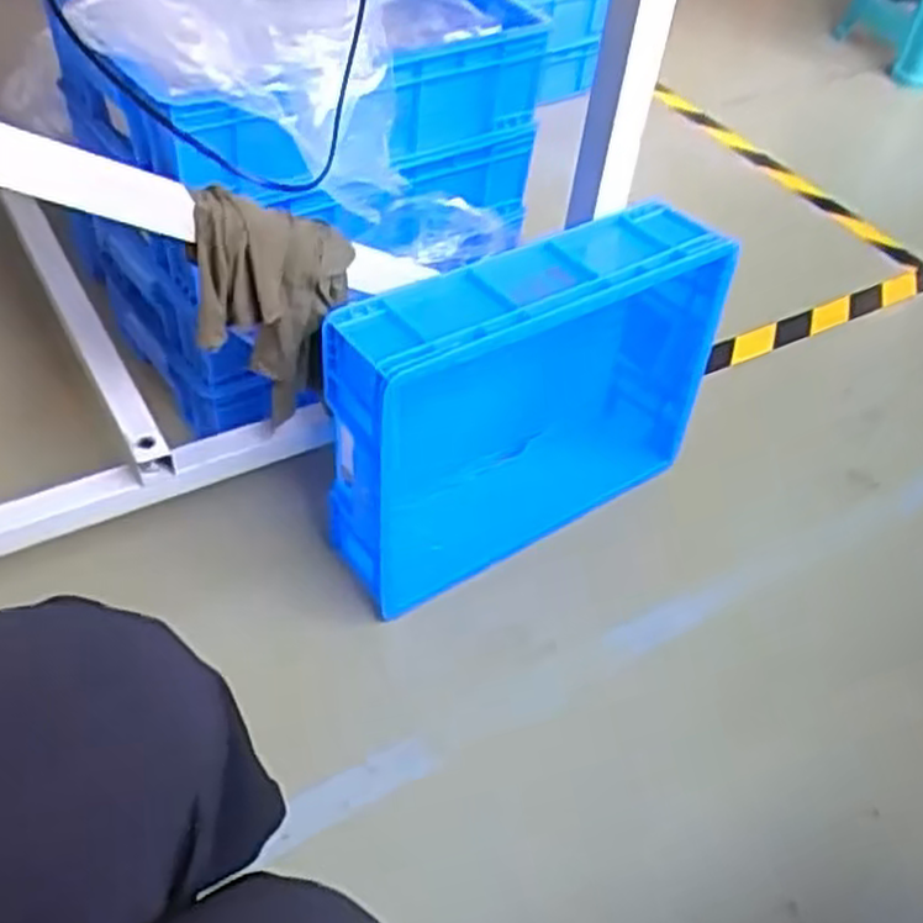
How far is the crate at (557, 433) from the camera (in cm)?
94.0
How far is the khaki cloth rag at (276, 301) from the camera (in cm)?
79.9
